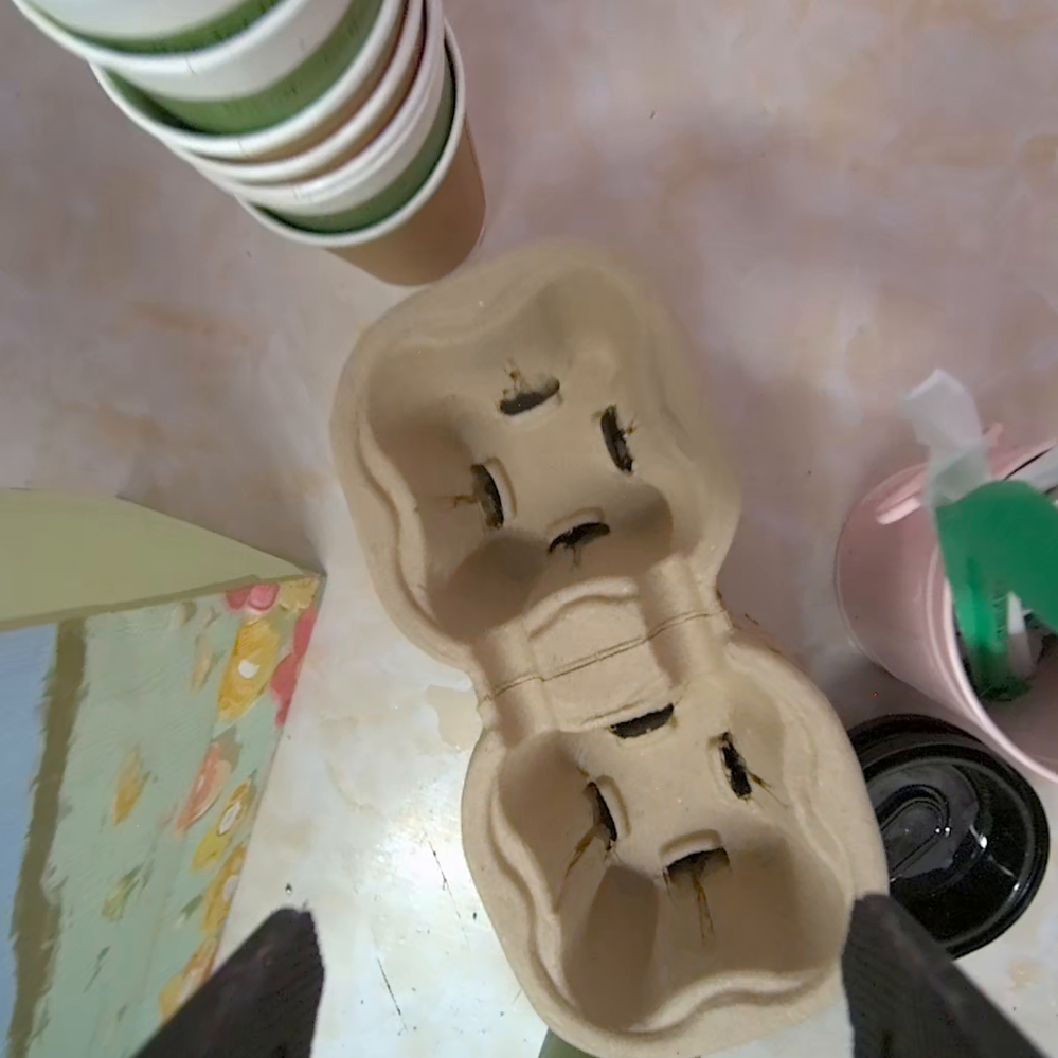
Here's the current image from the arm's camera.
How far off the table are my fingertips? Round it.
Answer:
About 23 centimetres
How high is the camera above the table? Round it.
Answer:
About 32 centimetres
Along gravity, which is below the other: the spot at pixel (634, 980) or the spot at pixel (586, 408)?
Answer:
The spot at pixel (586, 408)
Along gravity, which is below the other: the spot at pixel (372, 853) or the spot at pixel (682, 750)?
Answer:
The spot at pixel (372, 853)
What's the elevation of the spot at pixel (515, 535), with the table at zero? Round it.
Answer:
About 8 centimetres
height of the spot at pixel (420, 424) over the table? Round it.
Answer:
About 11 centimetres
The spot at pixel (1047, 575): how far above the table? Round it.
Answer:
About 20 centimetres
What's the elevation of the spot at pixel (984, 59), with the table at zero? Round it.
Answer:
About 0 centimetres
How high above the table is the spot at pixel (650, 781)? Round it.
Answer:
About 8 centimetres
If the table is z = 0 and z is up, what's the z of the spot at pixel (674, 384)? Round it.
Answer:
About 13 centimetres
